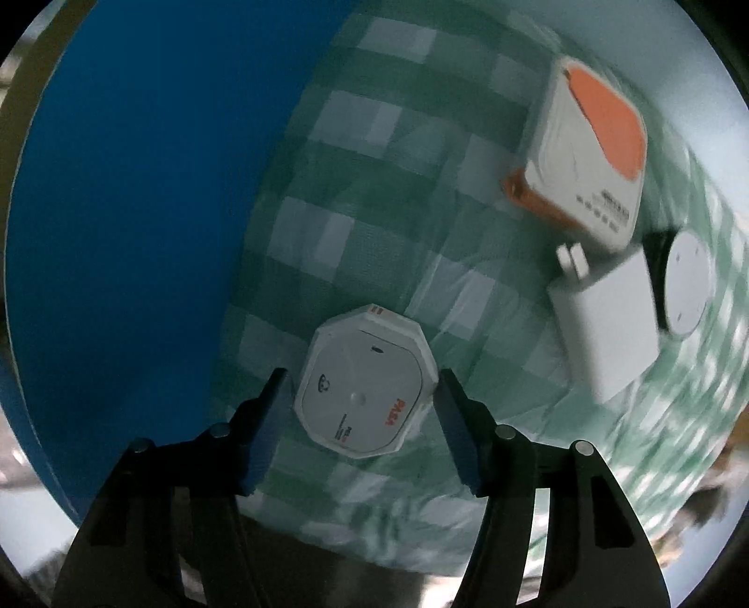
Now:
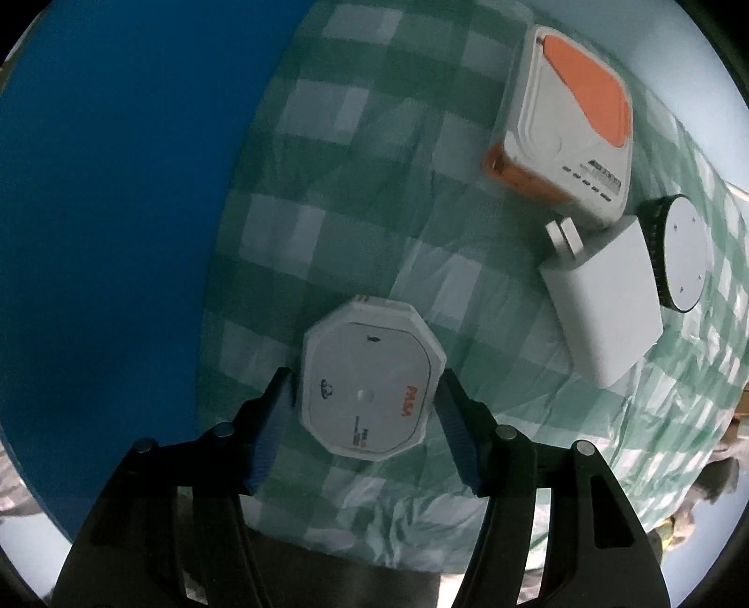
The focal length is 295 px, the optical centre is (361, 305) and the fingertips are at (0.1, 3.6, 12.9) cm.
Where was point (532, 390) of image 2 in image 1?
[532, 400]
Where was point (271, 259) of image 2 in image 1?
[298, 260]
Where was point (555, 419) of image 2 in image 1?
[552, 429]
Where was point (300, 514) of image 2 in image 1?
[300, 507]
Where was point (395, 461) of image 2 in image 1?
[398, 460]
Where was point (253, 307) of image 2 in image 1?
[277, 304]
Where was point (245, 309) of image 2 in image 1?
[270, 306]
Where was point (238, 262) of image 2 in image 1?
[266, 261]
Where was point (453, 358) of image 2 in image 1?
[461, 365]
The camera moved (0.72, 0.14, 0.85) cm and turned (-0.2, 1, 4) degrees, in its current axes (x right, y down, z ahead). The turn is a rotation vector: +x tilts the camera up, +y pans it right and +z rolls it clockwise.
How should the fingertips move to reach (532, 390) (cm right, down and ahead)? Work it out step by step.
In image 1: (532, 400)
Lens distortion: too large to triangulate
Depth ~ 13.5 cm
Right of the camera ~ 9.3 cm
Down from the camera ~ 4.6 cm
From the fingertips = (right, down, depth) - fingertips = (9.3, 4.6, 13.5) - (0.1, 3.6, 12.9) = (9.2, 1.0, 0.6) cm
Between the fingers? no
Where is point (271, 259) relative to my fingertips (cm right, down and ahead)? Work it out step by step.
In image 1: (298, 260)
Lens distortion: too large to triangulate
Depth ~ 13.4 cm
Right of the camera ~ -4.2 cm
Down from the camera ~ -2.2 cm
From the fingertips = (right, down, depth) - fingertips = (-4.2, -2.2, 13.4) - (0.1, 3.6, 12.9) = (-4.3, -5.8, 0.5) cm
Between the fingers? no
